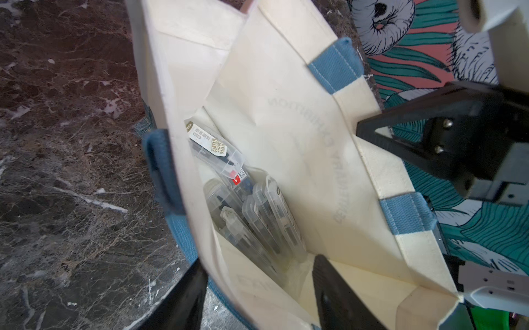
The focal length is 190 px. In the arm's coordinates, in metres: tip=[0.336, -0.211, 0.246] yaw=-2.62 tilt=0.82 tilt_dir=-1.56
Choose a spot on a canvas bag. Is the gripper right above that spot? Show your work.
Canvas bag: pixel (237, 70)
Where the gripper would land: (192, 224)
Gap right in the image ≈ 0.011 m
Gap up in the image ≈ 0.158 m
Image right, in the arm's axes = (cos(yaw), sin(yaw)) = (cos(-2.62), sin(-2.62)) = (-0.867, -0.498)
Image up, in the arm's axes = (-sin(yaw), cos(yaw)) = (0.498, -0.867)
Move = gap right * image right + gap up * image up = 0.011 * (-0.867, -0.498) + 0.158 * (0.498, -0.867) = (0.069, -0.142) m
New position = tip + move = (0.336, -0.211) + (0.069, -0.142) = (0.405, -0.353) m
Distance to move = sqrt(0.069^2 + (-0.142)^2) = 0.158 m
Lined up (within 0.02 m)? 0.158 >= 0.02, so no
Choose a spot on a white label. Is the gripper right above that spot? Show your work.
White label: pixel (197, 134)
Where the gripper would land: (192, 224)
Gap right in the image ≈ -0.012 m (measured parallel to the ground, though from here the point appears right of the landing spot)
Gap up in the image ≈ 0.116 m
Image right, in the arm's axes = (cos(yaw), sin(yaw)) = (cos(-2.62), sin(-2.62)) = (-0.867, -0.498)
Image up, in the arm's axes = (-sin(yaw), cos(yaw)) = (0.498, -0.867)
Move = gap right * image right + gap up * image up = -0.012 * (-0.867, -0.498) + 0.116 * (0.498, -0.867) = (0.068, -0.095) m
New position = tip + move = (0.336, -0.211) + (0.068, -0.095) = (0.404, -0.306) m
Distance to move = sqrt(0.068^2 + (-0.095)^2) = 0.117 m
Lined up (within 0.02 m)? 0.117 >= 0.02, so no
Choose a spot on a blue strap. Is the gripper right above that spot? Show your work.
Blue strap: pixel (410, 217)
Where the gripper would land: (192, 224)
Gap right in the image ≈ 0.176 m
Gap up in the image ≈ 0.015 m
Image right, in the arm's axes = (cos(yaw), sin(yaw)) = (cos(-2.62), sin(-2.62)) = (-0.867, -0.498)
Image up, in the arm's axes = (-sin(yaw), cos(yaw)) = (0.498, -0.867)
Move = gap right * image right + gap up * image up = 0.176 * (-0.867, -0.498) + 0.015 * (0.498, -0.867) = (-0.145, -0.101) m
New position = tip + move = (0.336, -0.211) + (-0.145, -0.101) = (0.191, -0.312) m
Distance to move = sqrt((-0.145)^2 + (-0.101)^2) = 0.177 m
Lined up (within 0.02 m)? 0.177 >= 0.02, so no
